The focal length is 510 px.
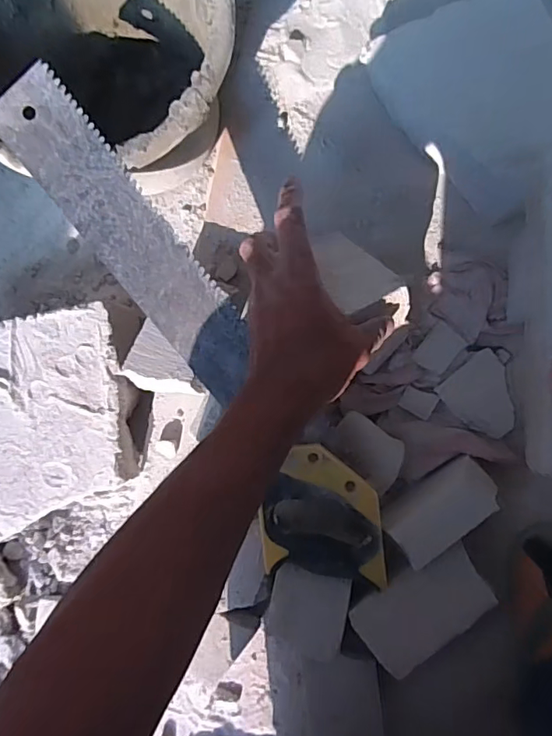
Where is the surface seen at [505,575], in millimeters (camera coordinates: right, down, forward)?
(222, 199, 479)

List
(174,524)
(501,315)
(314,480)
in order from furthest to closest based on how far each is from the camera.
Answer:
(501,315)
(314,480)
(174,524)

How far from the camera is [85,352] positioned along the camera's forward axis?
0.52m

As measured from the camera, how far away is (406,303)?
450mm

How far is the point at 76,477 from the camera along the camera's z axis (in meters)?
0.51

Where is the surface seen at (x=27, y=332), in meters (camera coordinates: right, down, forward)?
(-0.255, -0.036, 0.530)

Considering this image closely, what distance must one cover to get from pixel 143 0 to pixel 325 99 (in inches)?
8.22

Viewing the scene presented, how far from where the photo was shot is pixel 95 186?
1.431 ft

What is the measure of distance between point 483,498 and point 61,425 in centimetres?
41.6

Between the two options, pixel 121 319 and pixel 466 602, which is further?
pixel 121 319

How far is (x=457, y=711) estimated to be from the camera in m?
0.48

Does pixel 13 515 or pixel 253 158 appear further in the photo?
pixel 253 158

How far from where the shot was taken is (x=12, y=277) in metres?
0.63

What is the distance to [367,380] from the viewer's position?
50.8 centimetres

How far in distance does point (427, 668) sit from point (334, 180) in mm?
516

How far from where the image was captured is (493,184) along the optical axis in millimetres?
513

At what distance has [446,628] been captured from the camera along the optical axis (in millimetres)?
457

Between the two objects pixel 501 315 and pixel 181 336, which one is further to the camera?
pixel 501 315

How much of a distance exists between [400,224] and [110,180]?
291 mm

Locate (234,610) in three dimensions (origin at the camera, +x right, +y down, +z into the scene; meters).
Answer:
(-0.040, 0.241, 0.502)

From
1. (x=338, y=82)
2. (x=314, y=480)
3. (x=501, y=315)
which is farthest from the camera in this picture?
(x=338, y=82)

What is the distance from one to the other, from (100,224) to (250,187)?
19.7cm

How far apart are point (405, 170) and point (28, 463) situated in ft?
1.64
